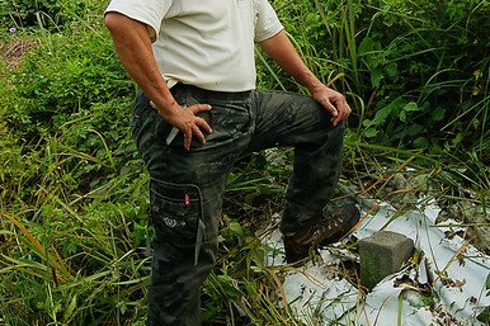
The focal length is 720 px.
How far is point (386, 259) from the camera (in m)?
2.807
